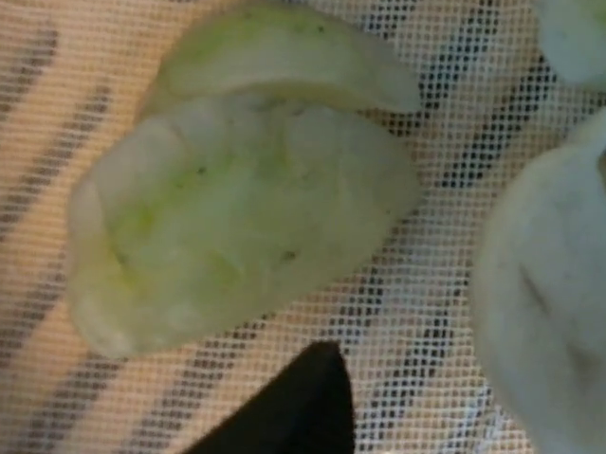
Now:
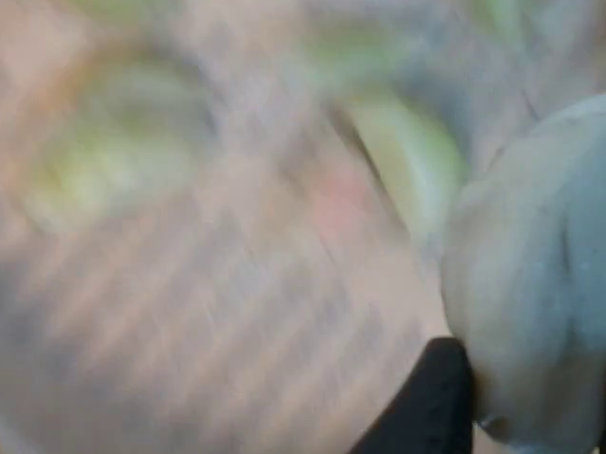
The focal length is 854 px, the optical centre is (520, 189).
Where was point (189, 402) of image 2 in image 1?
out of view
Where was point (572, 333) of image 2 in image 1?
moved
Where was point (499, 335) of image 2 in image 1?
moved
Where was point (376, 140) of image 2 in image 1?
out of view
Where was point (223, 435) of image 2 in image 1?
out of view
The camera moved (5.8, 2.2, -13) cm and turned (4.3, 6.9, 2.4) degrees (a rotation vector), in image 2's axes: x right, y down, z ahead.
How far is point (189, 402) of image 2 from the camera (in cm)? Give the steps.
Match in image 1: out of view, so can't triangulate
Depth ≈ 26.2 cm
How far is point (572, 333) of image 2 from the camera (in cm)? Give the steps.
Match in image 1: it moved, so can't triangulate
Depth ≈ 10.8 cm
